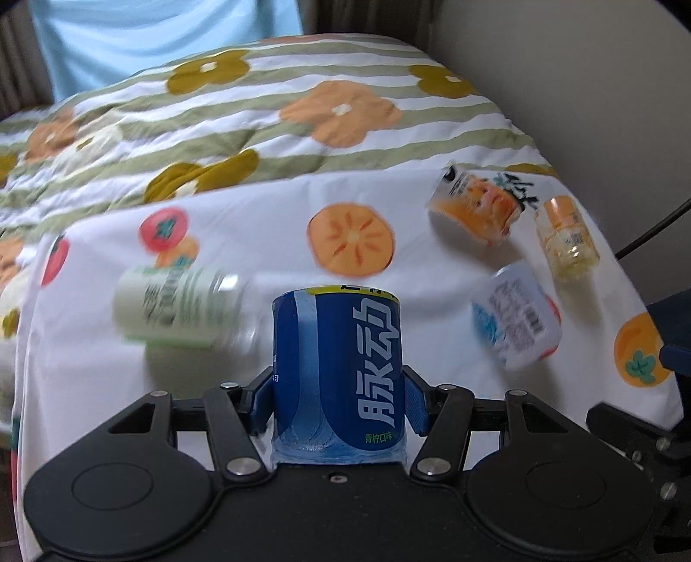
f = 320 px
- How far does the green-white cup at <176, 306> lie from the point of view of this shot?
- Its depth is about 20.2 cm.
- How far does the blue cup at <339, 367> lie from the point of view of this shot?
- Its depth is about 11.9 cm.
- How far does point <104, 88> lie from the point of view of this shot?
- Its depth is about 69.1 cm.
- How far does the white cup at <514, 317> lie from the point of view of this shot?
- Its depth is about 22.4 cm.
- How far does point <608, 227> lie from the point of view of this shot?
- Its depth is about 63.6 cm.
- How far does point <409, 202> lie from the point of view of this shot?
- Its depth is about 33.0 cm.
